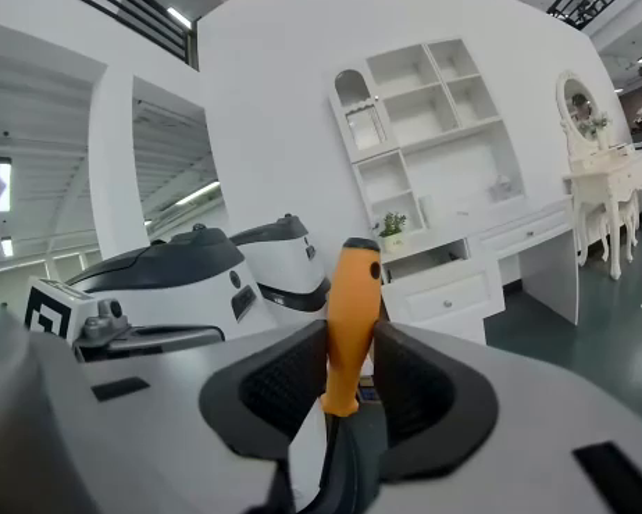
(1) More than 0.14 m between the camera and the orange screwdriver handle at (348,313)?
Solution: no
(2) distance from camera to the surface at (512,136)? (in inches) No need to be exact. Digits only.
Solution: 32
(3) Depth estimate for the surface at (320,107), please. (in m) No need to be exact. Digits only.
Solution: 1.30
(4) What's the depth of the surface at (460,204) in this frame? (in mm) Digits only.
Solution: 1217
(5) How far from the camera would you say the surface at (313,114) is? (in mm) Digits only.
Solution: 1331
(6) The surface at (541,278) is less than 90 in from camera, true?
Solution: yes
